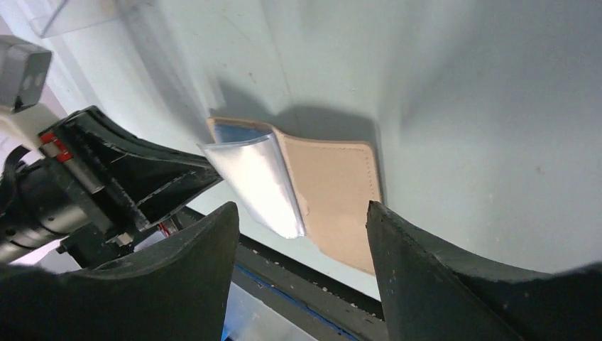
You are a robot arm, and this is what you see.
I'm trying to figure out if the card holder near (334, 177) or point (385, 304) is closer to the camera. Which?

Point (385, 304)

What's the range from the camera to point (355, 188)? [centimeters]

18.4 centimeters

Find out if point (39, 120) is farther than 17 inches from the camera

No

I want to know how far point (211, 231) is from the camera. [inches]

4.1 inches

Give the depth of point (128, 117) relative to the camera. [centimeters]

39.6 centimeters

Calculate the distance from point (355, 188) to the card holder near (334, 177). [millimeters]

15 millimeters

